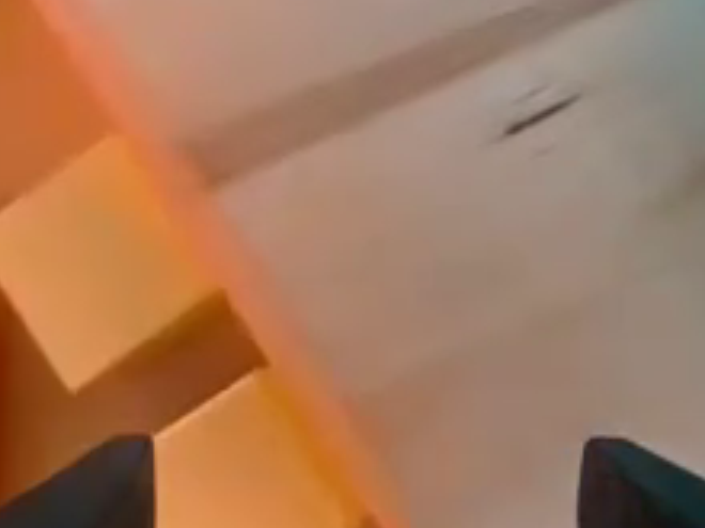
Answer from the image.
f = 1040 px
I need to know: is the spot at pixel 75,360 nearer the camera than the spot at pixel 24,481 is?
=> yes
What is the direct line distance between the spot at pixel 648,136 and the spot at pixel 24,481? Report lengths in centimetres.
=> 12.8 cm
Under 9.7 cm from the camera, the spot at pixel 504,97?
=> no
Looking at this photo, what's the depth of the spot at pixel 485,478? Report lengths in centimetres.
=> 18.2 cm
Compute the norm of the vector from the spot at pixel 504,97 to the spot at pixel 485,478. Report lengths in centimetres.
=> 6.7 cm
